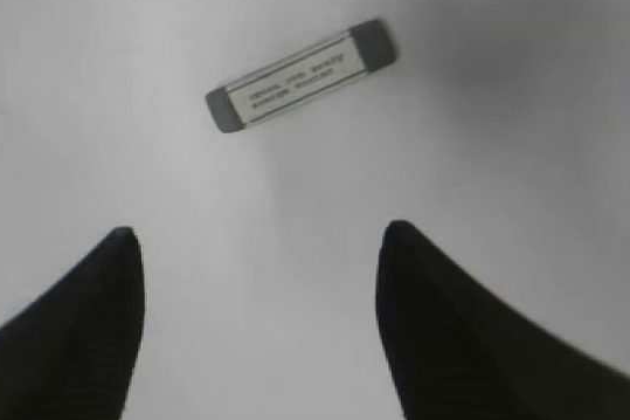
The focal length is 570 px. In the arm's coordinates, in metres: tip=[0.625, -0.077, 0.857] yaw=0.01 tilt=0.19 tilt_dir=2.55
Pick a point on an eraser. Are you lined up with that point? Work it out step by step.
Eraser: at (303, 76)
Spot straight below the gripper: (294, 151)
Gap right in the image ≈ 0.002 m
Gap up in the image ≈ 0.028 m
Image right, in the arm's axes = (cos(yaw), sin(yaw)) = (cos(0.01), sin(0.01)) = (1.000, 0.010)
Image up, in the arm's axes = (-sin(yaw), cos(yaw)) = (-0.010, 1.000)
Move = gap right × image right + gap up × image up = 0.002 × (1.000, 0.010) + 0.028 × (-0.010, 1.000) = (0.002, 0.028) m
New position = tip + move = (0.625, -0.077) + (0.002, 0.028) = (0.627, -0.049) m
Distance to move = √(0.002² + 0.028²) = 0.028 m
Lined up (within 0.02 m)? 0.028 ≥ 0.02, so no
